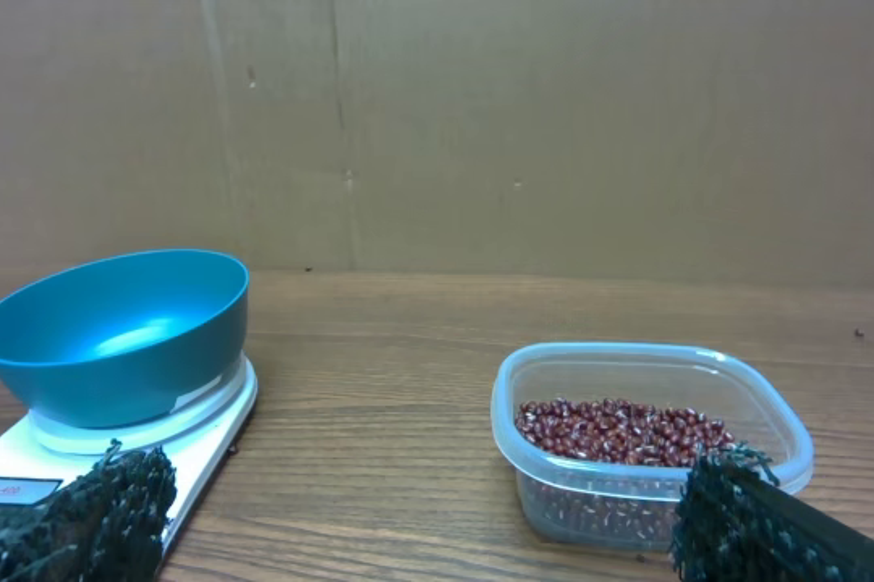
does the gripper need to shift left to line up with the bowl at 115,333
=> yes
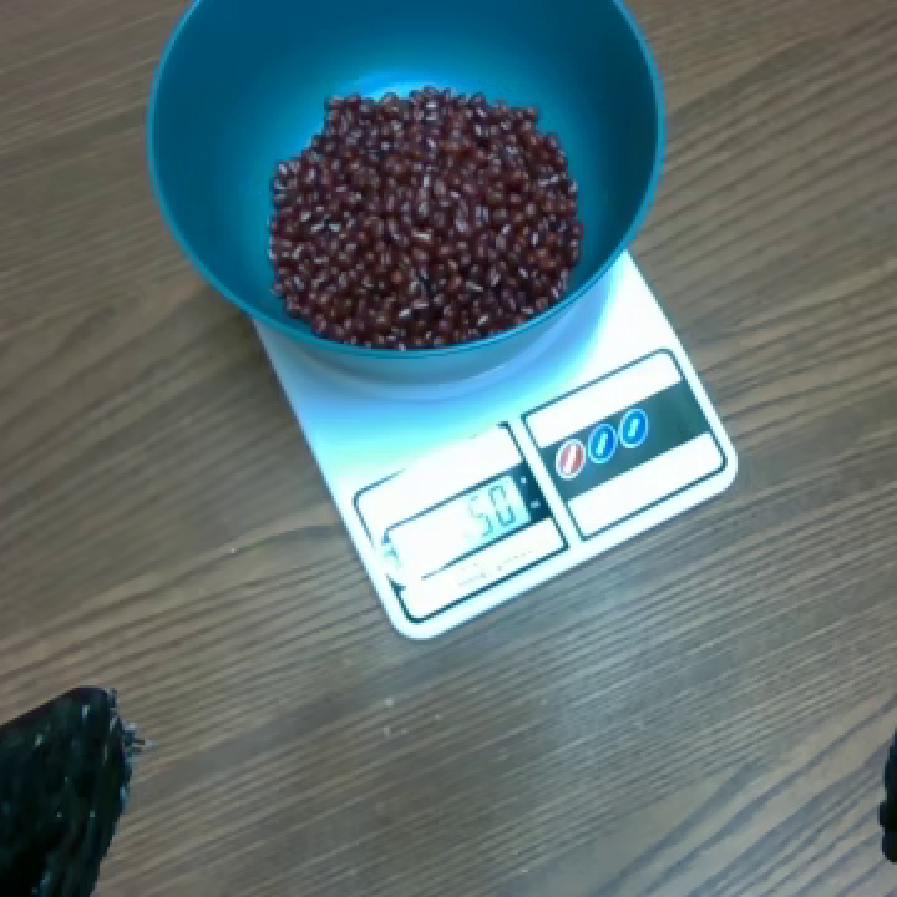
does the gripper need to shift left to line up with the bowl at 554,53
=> no
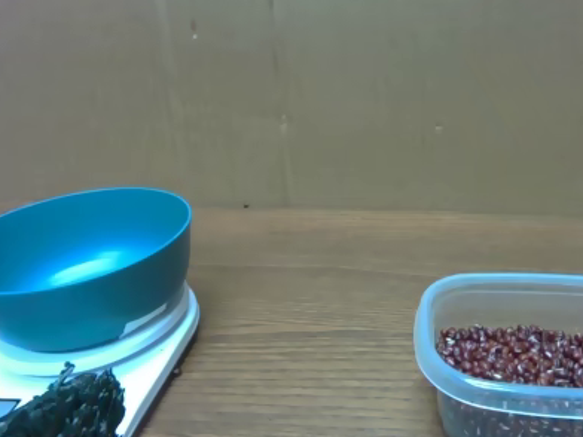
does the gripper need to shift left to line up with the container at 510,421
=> no
